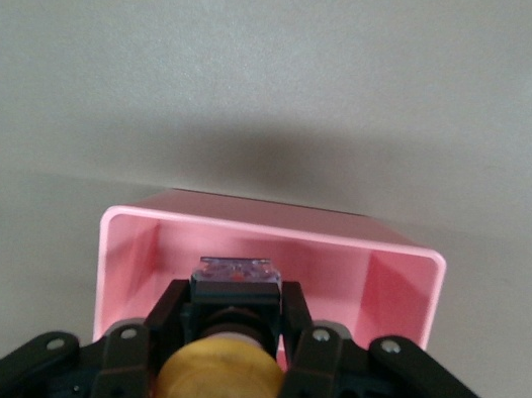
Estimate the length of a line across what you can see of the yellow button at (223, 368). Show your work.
Real size: about 3.3 cm
Edges: (161, 368), (280, 368)
Size in pixels = 280 - 161 = 119 px
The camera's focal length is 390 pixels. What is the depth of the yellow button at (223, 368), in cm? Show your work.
Depth = focal length * real size / size in pixels = 390 * 3.3 / 119 = 10.8 cm
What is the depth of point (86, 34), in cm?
21.5
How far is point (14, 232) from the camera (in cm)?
23.2
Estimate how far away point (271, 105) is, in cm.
22.2
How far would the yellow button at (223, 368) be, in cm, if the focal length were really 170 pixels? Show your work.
Depth = focal length * real size / size in pixels = 170 * 3.3 / 119 = 4.7 cm
